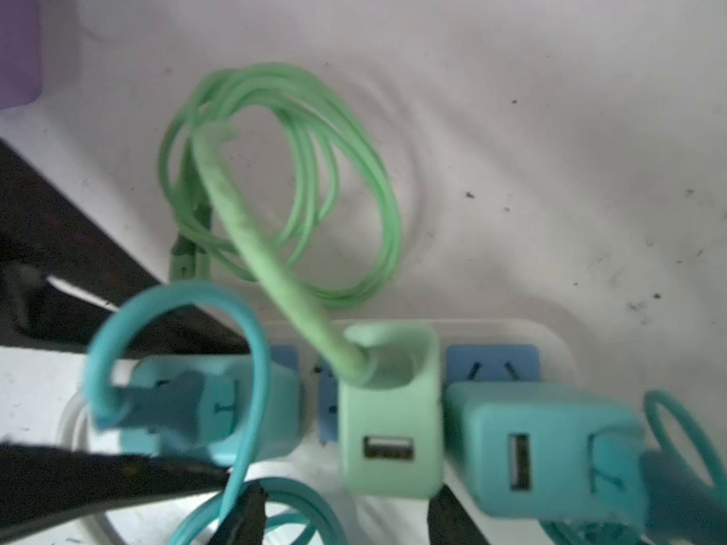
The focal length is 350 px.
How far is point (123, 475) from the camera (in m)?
0.073
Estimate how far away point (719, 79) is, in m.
0.161
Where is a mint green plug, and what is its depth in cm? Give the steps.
Pixel: (391, 440)
Edge pixels: (338, 411), (441, 409)
Size in the image = sqrt((441 - 338)**2 + (411 - 409)**2) = 103 px
True size ~ 2.5 cm
Distance = focal length * true size / size in the image = 350 * 2.5 / 103 = 8.5 cm
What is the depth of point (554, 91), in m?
0.167
